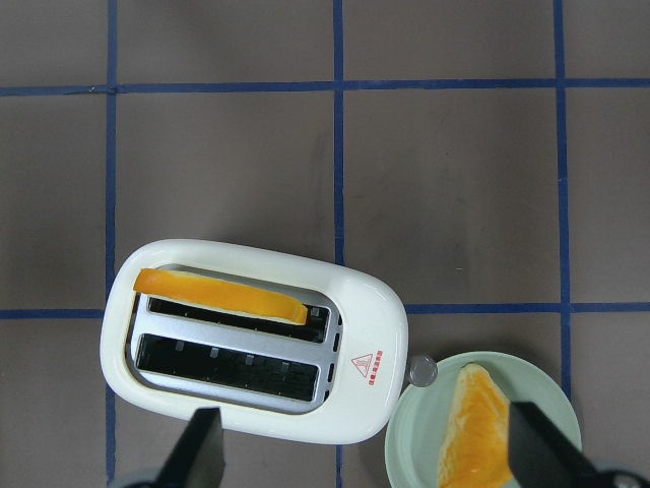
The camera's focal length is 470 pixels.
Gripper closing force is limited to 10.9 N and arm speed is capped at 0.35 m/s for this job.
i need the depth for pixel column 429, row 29 About 500 millimetres
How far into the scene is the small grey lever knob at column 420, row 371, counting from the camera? About 353 millimetres
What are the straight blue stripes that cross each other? Lines forming a grid on the surface.
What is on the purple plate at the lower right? The plate is actually pale green, and it holds a piece of orange and white food that looks like bread.
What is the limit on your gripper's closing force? My gripper's closing force is limited to 10.9 N.
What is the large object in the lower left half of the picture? It is a toaster with two long slots.
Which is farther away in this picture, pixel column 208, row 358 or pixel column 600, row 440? Pixel column 600, row 440
